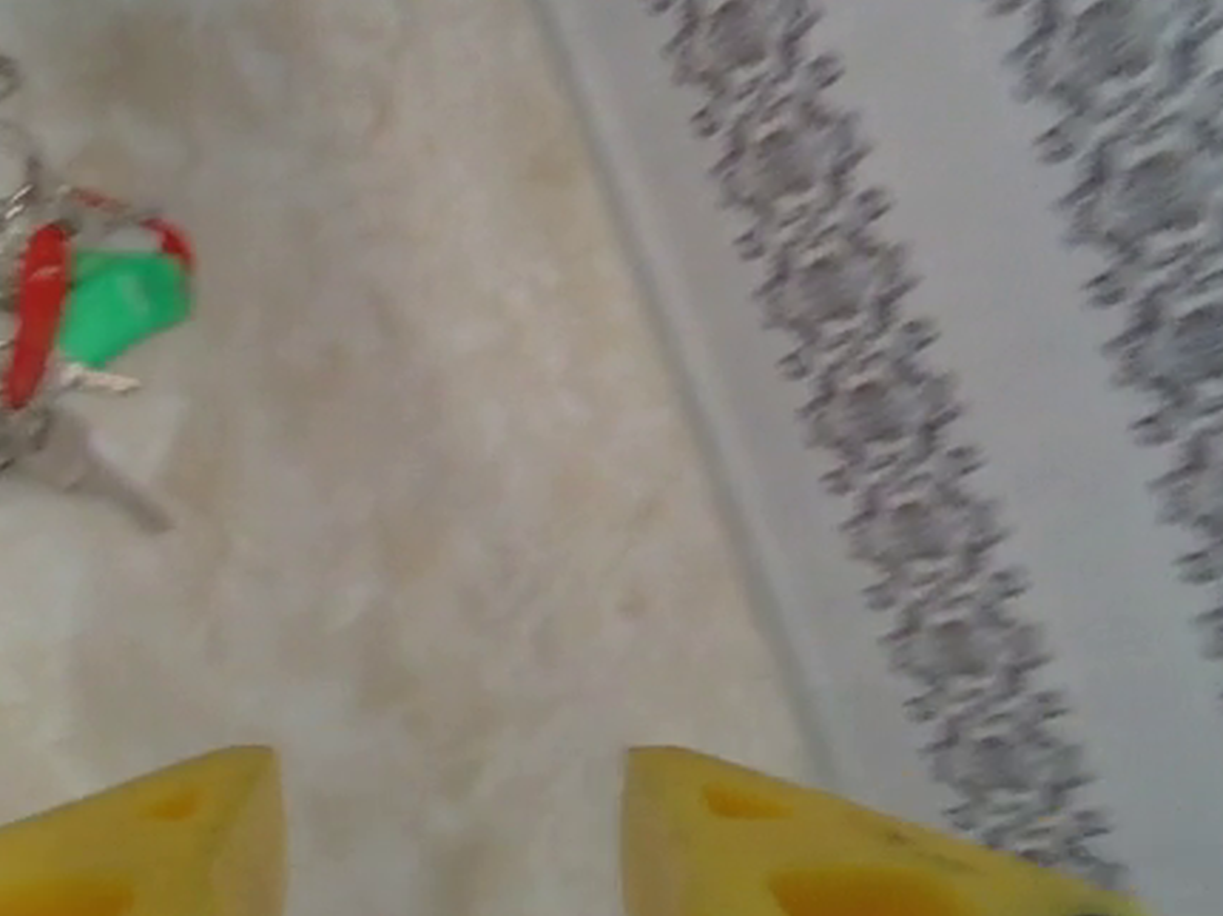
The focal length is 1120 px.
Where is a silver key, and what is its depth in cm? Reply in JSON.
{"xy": [63, 465], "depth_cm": 30.2}
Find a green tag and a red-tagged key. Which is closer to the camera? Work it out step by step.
Green tag: at (126, 297), depth ≈ 31.5 cm
Red-tagged key: at (52, 251), depth ≈ 28.4 cm
Comparison: 28.4 < 31.5
Closer to the camera: red-tagged key
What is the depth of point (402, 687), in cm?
36.8
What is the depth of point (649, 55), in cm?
51.7
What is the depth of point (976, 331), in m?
0.469
